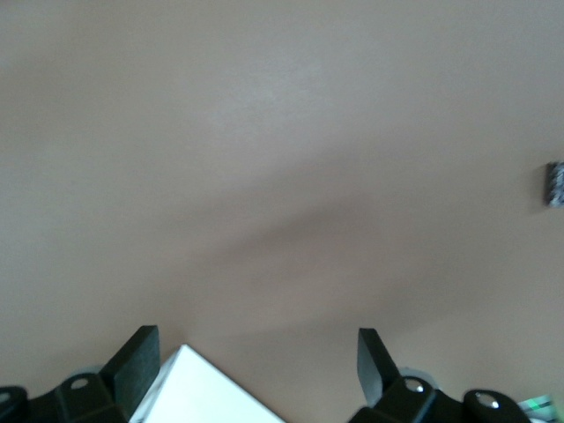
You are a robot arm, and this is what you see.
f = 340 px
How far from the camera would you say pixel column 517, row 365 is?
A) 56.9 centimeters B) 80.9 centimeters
A
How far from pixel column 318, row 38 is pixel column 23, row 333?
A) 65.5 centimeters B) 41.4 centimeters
A
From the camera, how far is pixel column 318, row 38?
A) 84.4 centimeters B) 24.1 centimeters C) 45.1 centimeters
C
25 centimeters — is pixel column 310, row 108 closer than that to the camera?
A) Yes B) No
B
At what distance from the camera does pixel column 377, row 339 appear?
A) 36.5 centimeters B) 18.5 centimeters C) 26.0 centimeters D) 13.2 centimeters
D
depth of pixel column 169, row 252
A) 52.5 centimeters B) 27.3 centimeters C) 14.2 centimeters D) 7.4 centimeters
A
